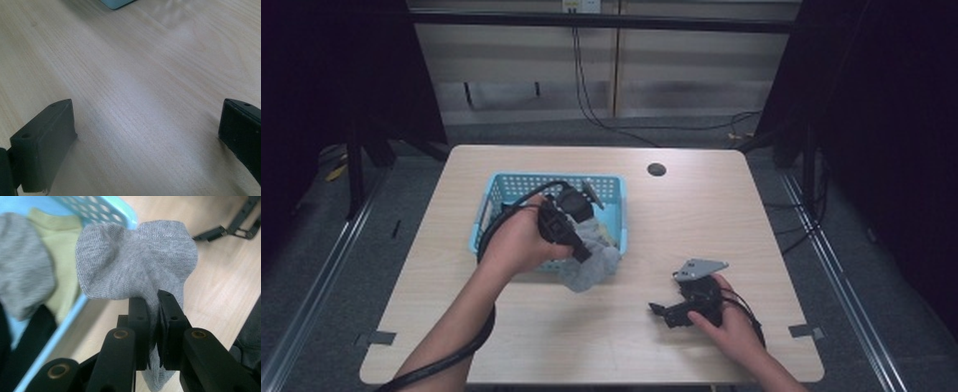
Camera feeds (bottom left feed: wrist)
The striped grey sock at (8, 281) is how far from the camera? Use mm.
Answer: 200mm
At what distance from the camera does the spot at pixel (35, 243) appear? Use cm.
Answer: 21.7cm
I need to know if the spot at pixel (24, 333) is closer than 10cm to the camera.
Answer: no
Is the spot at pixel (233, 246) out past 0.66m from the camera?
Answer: no
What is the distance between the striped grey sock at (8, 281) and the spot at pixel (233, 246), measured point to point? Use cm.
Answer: 30.2cm
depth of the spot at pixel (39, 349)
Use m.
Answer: 0.211m
